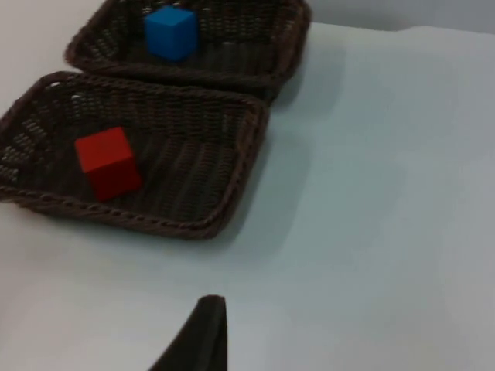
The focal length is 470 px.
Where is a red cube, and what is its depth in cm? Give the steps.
Location: (107, 162)
Edge pixels: (97, 134), (119, 194)
Span in the image = sqrt((119 - 97)^2 + (194 - 134)^2) = 64 px
Actual span ≈ 6.8 cm
Distance from the camera = focal length * actual span / span in the image = 470 * 6.8 / 64 = 49.9 cm
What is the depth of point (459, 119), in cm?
56.6
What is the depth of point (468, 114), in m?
0.571
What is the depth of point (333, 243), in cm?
46.3
